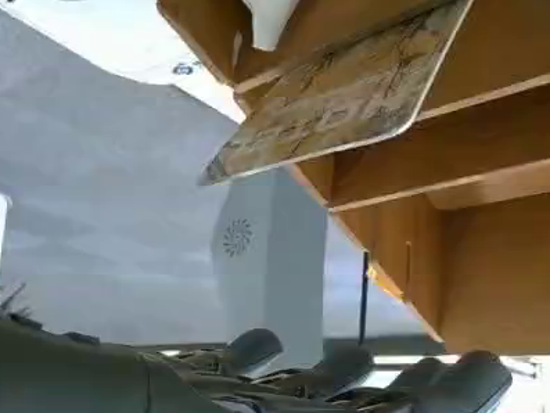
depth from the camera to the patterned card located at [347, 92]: 5 in
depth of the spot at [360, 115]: 4 in
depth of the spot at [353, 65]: 5 in
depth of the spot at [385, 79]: 5 in
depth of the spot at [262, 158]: 5 in
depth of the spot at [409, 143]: 7 in
